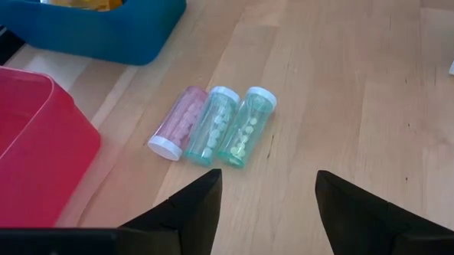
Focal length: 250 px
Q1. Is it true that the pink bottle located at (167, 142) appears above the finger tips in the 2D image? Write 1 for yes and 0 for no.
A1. 1.

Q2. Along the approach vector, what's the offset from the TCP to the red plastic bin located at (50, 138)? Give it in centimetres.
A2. Roughly 5.9 cm ahead of the tips.

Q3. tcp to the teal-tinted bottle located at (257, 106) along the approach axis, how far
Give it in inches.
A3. Something like 4.0 in.

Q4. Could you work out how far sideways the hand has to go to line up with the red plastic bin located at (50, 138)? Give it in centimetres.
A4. It comes to 14.3 cm left.

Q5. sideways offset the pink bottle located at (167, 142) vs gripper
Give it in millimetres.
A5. About 71 mm left.

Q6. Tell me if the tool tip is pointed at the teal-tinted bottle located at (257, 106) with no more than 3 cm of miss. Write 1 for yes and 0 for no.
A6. 1

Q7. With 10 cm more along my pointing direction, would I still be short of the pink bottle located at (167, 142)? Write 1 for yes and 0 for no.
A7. 0

